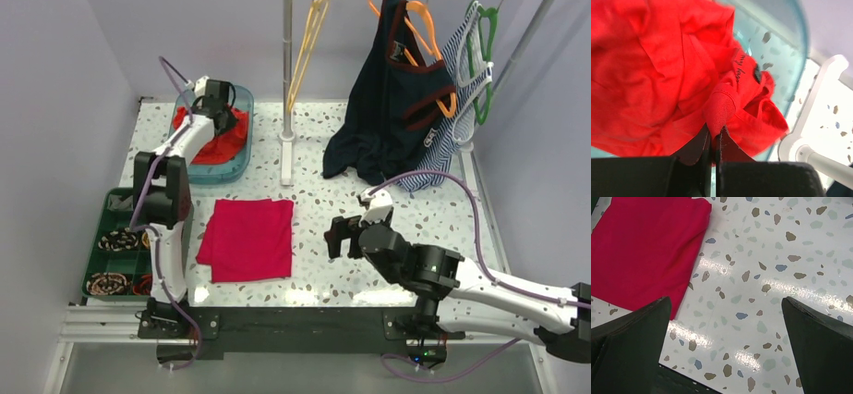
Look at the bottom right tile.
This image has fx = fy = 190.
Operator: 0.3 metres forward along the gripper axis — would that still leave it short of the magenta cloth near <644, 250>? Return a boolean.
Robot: false
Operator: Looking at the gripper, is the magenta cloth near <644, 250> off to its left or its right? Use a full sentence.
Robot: Relative to the end effector, the magenta cloth near <644, 250> falls on the left.
